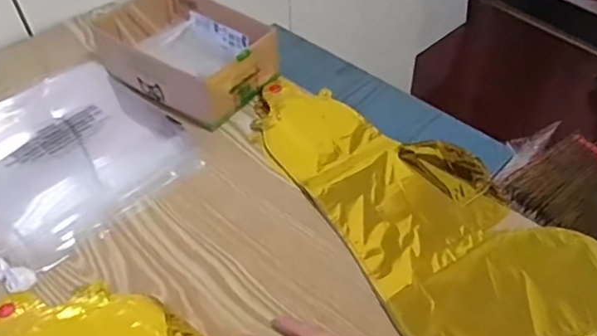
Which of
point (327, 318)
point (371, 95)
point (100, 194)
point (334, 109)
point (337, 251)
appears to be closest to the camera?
point (327, 318)

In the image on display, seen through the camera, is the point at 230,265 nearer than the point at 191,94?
Yes

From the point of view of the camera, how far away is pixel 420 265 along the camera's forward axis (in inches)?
19.23

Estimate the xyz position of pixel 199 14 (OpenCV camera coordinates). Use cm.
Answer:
(-12.4, -19.5, 72.1)

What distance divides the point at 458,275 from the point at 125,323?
0.954ft

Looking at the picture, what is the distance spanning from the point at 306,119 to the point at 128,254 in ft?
0.792

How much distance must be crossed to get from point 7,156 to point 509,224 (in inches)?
20.89

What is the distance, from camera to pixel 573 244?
1.634 ft

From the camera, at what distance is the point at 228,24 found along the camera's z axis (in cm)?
69.7

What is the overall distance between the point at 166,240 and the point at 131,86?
237mm

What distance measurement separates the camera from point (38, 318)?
18.76 inches

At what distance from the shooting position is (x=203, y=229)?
0.540 metres

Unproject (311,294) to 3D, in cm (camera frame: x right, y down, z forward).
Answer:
(1.2, 11.4, 48.3)

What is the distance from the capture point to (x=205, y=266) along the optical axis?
0.509m

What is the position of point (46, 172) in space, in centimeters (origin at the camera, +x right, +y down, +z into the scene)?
(-25.9, 0.6, 59.3)

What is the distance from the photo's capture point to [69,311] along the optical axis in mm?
479

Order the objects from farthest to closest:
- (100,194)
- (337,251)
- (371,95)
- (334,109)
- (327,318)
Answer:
1. (371,95)
2. (334,109)
3. (100,194)
4. (337,251)
5. (327,318)

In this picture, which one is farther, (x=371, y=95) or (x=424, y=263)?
(x=371, y=95)

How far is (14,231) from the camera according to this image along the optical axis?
53.9 cm

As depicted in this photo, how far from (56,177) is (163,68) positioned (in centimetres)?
15.8

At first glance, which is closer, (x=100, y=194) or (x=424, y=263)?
(x=424, y=263)

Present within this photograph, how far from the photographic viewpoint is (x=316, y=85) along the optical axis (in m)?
0.737

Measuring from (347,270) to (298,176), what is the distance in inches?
4.96
